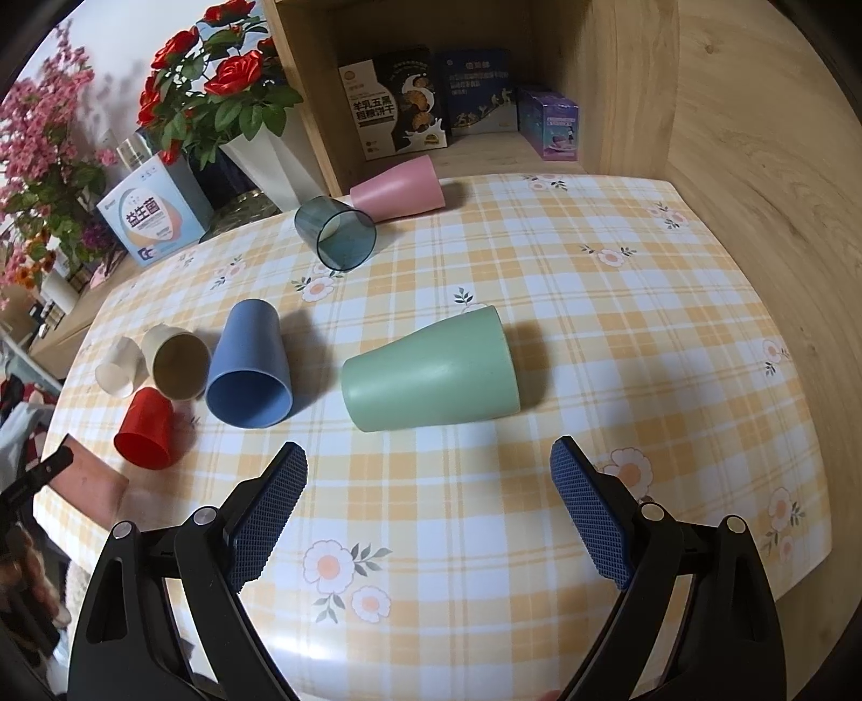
Tell me if the green cup at [450, 371] would slide into a 3 centimetres opening without touching the sides.
a) No
b) Yes
a) No
How far is the green cup at [450, 371] located from the blue cup at [249, 392]?
a) 13.4 centimetres
b) 18.8 centimetres
c) 9.5 centimetres
d) 26.5 centimetres
b) 18.8 centimetres
how long the green cup at [450, 371] is?
a) 5.6 centimetres
b) 10.5 centimetres
b) 10.5 centimetres
